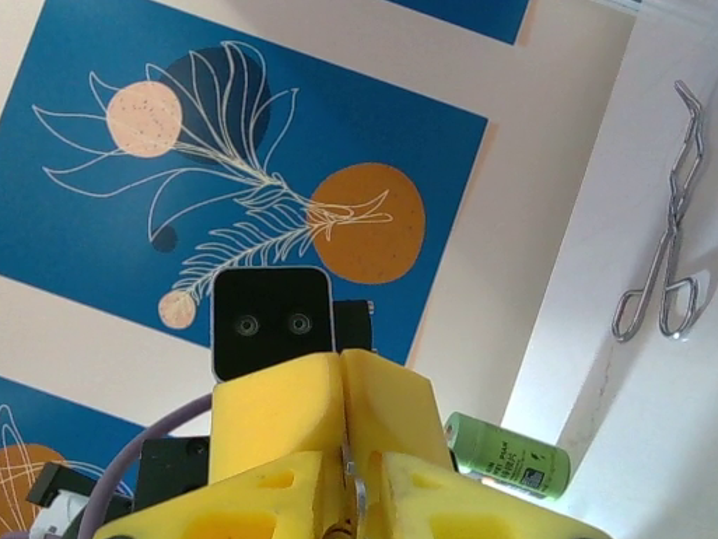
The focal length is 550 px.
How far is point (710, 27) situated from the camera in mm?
530

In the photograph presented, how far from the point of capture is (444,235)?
741 mm

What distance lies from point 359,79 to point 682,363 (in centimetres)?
53.6

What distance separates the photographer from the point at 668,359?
410 millimetres

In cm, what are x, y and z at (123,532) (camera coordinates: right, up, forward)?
(-2.8, -3.2, 6.4)

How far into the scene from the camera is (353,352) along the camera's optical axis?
0.102m

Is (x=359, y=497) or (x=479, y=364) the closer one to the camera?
(x=359, y=497)

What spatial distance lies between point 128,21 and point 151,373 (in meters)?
0.480

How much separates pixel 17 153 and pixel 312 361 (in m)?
0.798

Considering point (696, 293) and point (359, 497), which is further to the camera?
point (696, 293)

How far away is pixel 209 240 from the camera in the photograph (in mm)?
730

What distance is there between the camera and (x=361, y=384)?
9.6cm

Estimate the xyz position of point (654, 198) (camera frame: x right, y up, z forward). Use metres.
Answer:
(0.273, 0.066, 0.514)

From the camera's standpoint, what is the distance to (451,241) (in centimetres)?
74.0

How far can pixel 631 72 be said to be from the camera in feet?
2.212

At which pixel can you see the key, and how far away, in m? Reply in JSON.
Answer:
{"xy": [352, 485], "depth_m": 0.091}

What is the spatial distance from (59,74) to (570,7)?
708 millimetres
